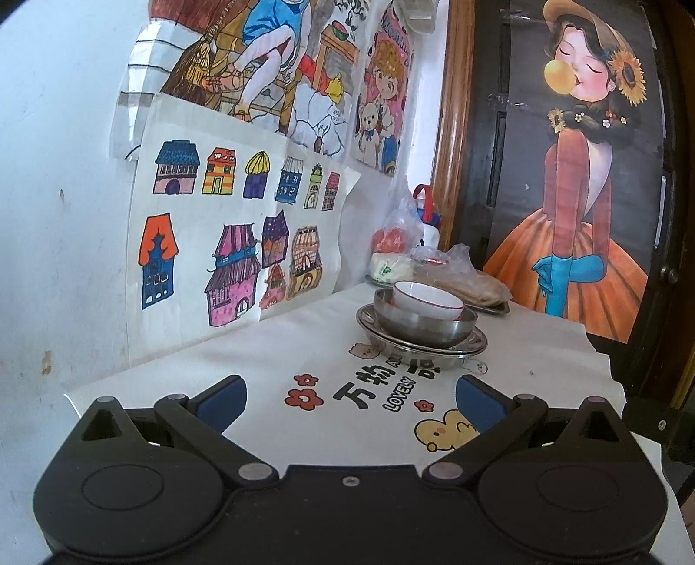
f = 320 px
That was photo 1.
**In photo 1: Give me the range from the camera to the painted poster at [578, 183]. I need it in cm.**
around 81.0 centimetres

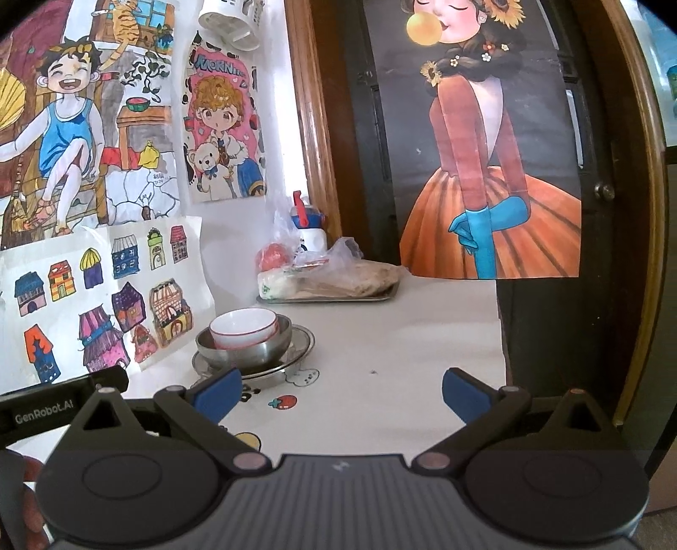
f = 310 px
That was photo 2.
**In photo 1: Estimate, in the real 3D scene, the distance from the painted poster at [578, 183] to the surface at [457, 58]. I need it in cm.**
around 54.3 centimetres

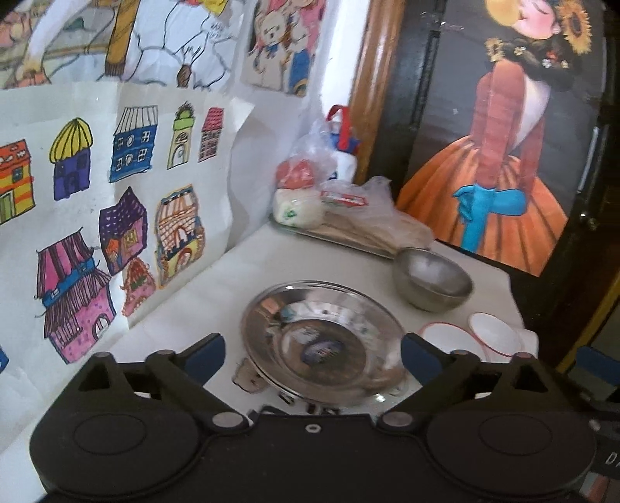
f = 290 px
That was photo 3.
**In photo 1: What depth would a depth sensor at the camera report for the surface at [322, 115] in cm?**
around 41.6 centimetres

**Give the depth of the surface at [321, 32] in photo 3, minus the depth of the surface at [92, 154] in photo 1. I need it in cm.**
28.0 centimetres

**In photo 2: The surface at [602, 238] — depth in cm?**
around 74.2 centimetres

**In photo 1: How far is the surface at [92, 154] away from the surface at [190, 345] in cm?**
around 21.5 centimetres

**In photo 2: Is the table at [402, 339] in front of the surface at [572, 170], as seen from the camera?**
yes

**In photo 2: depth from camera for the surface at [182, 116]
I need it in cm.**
around 47.7 centimetres

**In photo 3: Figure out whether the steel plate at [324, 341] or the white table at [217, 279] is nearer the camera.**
the steel plate

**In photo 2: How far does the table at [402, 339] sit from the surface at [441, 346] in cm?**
around 6.3 centimetres

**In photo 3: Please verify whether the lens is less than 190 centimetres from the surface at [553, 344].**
yes

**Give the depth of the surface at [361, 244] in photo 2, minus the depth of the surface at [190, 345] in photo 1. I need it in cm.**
65.3 centimetres

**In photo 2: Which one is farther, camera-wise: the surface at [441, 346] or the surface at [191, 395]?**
the surface at [441, 346]

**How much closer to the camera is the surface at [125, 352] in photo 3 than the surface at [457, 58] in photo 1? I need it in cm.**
45.1 centimetres

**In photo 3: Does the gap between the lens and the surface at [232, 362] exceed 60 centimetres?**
no

